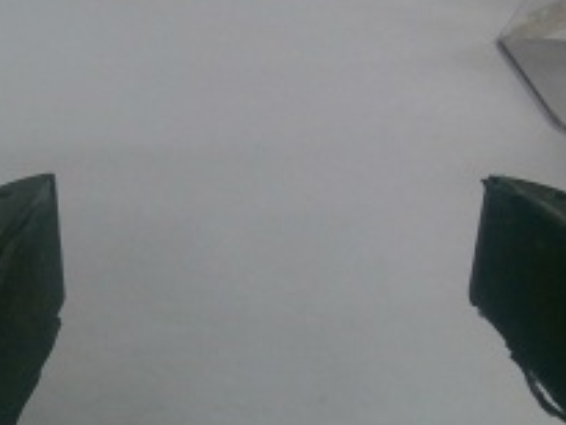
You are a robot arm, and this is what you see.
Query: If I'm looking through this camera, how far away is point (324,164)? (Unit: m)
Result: 0.191 m
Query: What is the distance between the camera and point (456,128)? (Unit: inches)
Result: 8.8 in
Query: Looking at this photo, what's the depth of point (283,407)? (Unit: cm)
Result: 13.6 cm
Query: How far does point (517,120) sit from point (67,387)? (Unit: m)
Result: 0.193 m
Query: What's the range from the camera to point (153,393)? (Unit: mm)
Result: 128 mm
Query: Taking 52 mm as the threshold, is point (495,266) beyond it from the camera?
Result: yep
